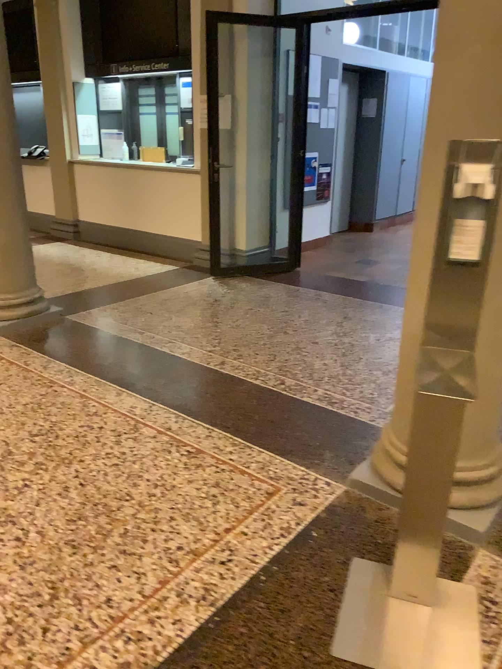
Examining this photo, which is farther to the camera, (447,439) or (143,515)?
(143,515)

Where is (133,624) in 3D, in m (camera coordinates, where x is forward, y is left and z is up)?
(1.61, 0.34, -0.86)

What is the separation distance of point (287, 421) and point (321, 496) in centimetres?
62

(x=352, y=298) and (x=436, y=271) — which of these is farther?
(x=352, y=298)

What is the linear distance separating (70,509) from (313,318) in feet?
8.37

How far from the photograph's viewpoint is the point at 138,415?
2.78 meters

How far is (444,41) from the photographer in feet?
5.62

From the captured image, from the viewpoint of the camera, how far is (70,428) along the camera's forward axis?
8.68ft

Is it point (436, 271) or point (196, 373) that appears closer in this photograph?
point (436, 271)

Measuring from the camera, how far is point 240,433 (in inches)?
104

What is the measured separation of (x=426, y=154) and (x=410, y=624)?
1.46m

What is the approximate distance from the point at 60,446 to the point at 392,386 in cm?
172

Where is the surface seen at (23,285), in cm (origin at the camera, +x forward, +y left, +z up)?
(404, 165, 31)

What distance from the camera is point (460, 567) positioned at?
1.86m

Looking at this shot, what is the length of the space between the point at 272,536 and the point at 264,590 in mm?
252

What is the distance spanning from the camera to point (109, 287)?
194 inches

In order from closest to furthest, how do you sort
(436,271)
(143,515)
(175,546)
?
(436,271)
(175,546)
(143,515)

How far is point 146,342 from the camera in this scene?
372cm

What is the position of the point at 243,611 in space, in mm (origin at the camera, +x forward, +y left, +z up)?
(1656, 20, -848)

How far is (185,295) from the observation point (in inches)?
188

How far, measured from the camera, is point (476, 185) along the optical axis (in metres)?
1.20

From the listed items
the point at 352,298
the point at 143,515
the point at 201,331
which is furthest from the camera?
the point at 352,298

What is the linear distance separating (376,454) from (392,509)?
0.21 m
